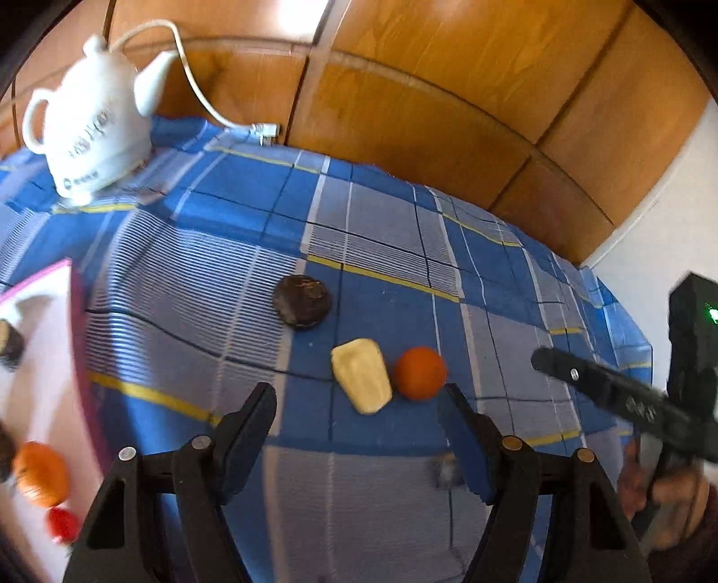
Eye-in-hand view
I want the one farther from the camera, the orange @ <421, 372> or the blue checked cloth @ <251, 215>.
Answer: the blue checked cloth
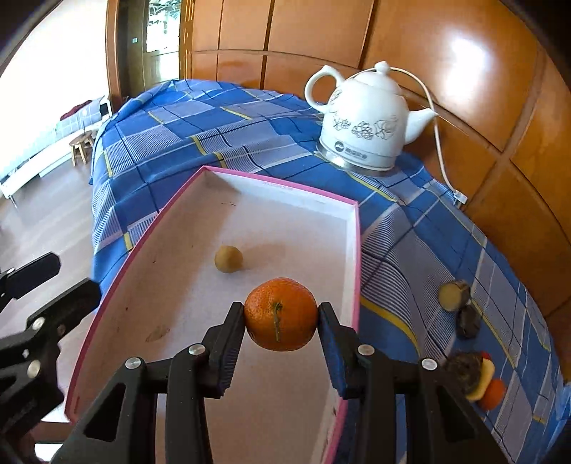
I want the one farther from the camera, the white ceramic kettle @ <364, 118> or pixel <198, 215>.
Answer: the white ceramic kettle @ <364, 118>
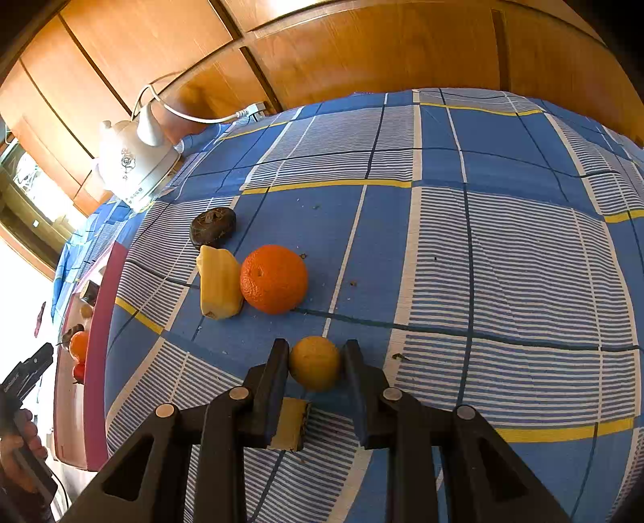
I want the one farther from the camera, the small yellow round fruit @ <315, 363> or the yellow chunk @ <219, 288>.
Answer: the yellow chunk
